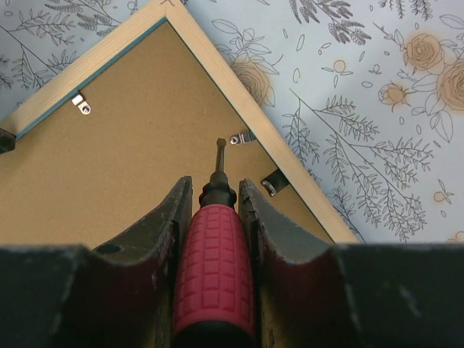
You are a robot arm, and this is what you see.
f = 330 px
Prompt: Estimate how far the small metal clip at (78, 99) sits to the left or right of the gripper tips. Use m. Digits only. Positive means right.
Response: -0.101

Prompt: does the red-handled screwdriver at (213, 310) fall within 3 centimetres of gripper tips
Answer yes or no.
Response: No

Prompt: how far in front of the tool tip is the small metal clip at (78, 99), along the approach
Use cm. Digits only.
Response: 10.2

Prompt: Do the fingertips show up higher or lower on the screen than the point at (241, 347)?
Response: Higher

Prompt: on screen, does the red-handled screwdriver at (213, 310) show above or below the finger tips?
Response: Below

